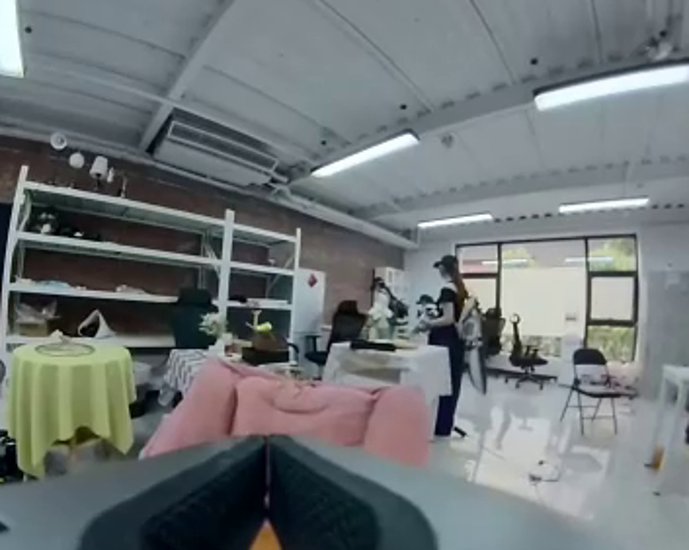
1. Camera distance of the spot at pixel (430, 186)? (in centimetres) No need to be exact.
It's 438 centimetres away.
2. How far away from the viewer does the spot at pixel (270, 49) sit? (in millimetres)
1819 millimetres or so.
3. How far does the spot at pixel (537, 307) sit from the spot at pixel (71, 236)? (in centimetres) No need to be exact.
Somewhere around 636 centimetres.
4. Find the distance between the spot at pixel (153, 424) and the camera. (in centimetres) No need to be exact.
About 178 centimetres from the camera.
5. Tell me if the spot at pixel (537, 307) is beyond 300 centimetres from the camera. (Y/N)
Y
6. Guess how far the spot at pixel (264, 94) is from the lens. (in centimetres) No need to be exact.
The spot at pixel (264, 94) sits about 231 centimetres away.
